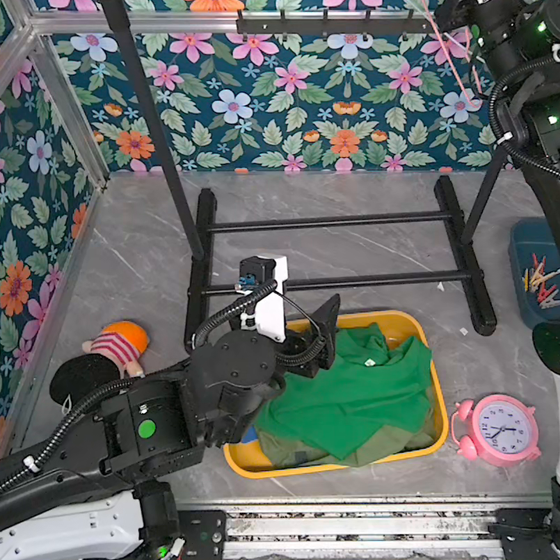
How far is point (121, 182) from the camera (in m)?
1.230
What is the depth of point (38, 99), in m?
1.022
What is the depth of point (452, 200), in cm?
115.0
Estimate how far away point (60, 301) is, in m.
1.068
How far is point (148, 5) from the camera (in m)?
0.940
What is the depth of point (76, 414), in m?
0.456
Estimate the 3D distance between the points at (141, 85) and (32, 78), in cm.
44.1
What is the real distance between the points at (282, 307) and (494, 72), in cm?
35.0
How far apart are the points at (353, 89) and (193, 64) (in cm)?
33.7
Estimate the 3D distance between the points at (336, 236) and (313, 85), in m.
0.328
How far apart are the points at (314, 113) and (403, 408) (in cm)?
65.3
